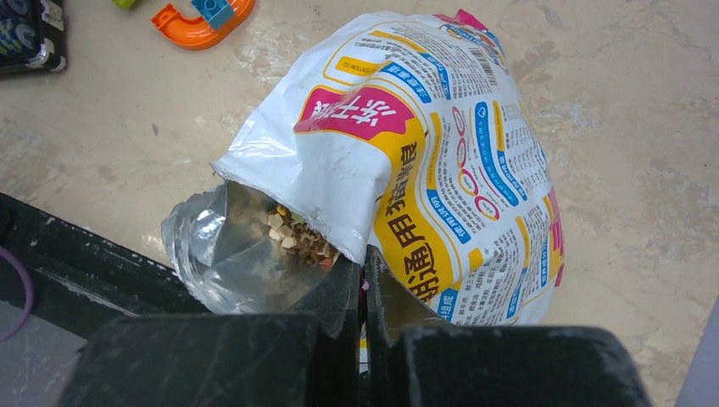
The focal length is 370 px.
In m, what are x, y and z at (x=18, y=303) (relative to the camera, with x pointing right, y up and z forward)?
(-0.403, -0.109, 0.421)

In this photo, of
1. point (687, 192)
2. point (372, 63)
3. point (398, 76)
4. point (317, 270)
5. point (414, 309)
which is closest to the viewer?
point (414, 309)

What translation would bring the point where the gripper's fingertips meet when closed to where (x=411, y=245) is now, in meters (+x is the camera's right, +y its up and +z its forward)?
(0.023, 0.009, 0.026)

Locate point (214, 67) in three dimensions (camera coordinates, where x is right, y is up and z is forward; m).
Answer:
(-0.180, 0.167, 0.433)

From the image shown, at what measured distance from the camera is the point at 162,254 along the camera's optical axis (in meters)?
0.427

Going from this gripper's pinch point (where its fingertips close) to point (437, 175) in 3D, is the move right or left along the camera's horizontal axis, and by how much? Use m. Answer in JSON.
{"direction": "right", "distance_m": 0.037}

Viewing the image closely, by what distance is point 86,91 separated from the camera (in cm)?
43.7

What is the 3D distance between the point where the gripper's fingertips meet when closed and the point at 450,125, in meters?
0.093

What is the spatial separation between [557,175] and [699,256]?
0.183 meters

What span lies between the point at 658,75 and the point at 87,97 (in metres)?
0.671

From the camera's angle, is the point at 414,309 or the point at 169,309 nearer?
the point at 414,309

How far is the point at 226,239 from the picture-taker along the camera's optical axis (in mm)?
290

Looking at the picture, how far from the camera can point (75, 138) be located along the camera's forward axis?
1.427ft

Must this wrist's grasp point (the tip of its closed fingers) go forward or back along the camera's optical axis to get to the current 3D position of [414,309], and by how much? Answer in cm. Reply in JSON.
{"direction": "back", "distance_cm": 6.4}

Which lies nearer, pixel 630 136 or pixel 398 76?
pixel 398 76

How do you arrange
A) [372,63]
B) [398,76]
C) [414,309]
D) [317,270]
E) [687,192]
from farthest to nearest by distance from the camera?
[687,192], [317,270], [372,63], [398,76], [414,309]

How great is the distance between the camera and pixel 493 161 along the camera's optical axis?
21.6cm

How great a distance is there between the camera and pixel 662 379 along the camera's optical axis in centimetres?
40.6

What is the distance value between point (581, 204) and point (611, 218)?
38mm

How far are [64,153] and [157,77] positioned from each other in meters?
0.144

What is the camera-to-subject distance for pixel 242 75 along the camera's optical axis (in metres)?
0.432

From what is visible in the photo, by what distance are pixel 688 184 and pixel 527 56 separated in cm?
23.3

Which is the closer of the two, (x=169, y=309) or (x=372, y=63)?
(x=372, y=63)

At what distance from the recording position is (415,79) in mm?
181

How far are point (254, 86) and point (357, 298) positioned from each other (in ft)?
1.302

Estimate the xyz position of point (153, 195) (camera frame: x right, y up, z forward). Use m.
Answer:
(-0.251, 0.015, 0.430)

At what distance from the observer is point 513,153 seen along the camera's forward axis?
229 millimetres
